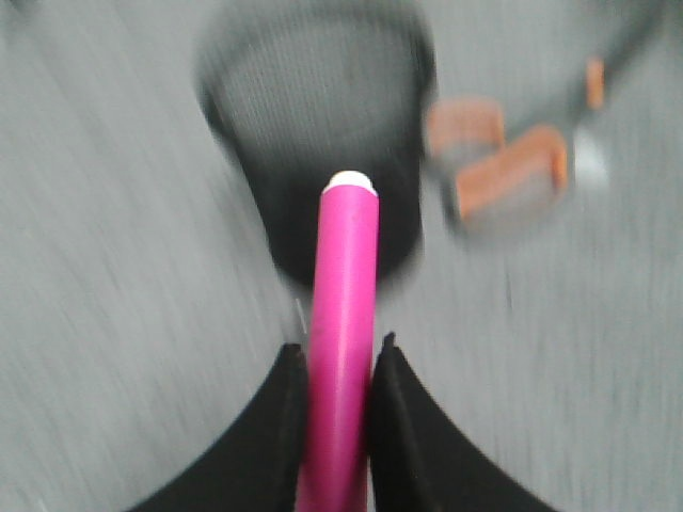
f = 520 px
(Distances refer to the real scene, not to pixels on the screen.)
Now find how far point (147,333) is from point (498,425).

About 17.8 cm apart.

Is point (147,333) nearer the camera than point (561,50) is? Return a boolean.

True

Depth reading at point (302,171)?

That's 21.3 cm.

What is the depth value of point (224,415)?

Point (224,415) sits about 24.7 cm away.

